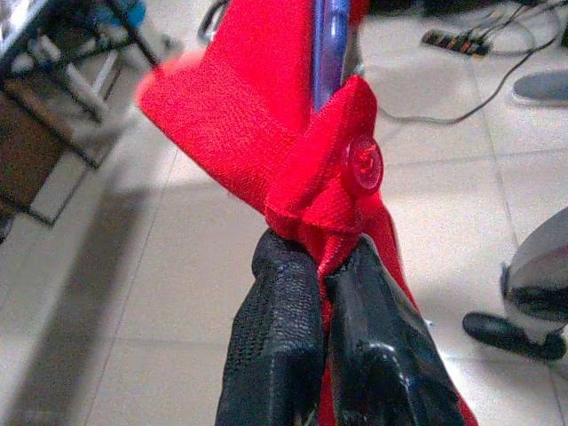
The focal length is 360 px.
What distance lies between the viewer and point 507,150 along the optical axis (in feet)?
3.284

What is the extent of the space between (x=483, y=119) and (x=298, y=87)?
3.813 feet

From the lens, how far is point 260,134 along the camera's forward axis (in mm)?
95

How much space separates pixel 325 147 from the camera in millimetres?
69

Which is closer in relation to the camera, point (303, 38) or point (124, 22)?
point (303, 38)

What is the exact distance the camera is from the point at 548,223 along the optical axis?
0.418 m

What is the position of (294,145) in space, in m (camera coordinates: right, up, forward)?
(0.002, 0.017, 0.086)

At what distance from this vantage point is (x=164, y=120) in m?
0.105

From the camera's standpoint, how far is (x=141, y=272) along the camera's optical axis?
3.651ft

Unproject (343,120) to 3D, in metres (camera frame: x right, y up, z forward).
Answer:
(0.011, 0.018, 0.069)

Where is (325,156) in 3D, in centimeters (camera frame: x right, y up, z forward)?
(0.7, 1.1, 6.9)

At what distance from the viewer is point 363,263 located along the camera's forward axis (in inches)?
2.79

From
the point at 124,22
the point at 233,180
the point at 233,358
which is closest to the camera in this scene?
the point at 233,358

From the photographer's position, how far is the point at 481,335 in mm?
764

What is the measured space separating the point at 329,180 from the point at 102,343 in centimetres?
115.3

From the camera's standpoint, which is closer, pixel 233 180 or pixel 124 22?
pixel 233 180

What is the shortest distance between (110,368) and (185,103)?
3.565ft

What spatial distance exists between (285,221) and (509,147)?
1.139 meters

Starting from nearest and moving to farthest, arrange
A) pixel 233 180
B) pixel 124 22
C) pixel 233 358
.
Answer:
pixel 233 358 < pixel 233 180 < pixel 124 22

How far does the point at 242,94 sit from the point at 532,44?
1.411 metres

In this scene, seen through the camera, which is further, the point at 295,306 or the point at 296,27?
the point at 296,27

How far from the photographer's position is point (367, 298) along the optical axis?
63 mm
